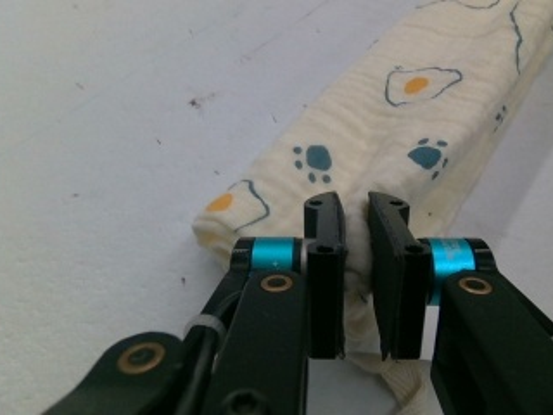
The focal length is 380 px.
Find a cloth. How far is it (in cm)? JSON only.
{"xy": [396, 134], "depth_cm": 14.3}
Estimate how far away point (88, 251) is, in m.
0.14
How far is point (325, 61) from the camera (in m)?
0.20
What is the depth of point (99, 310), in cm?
12.4
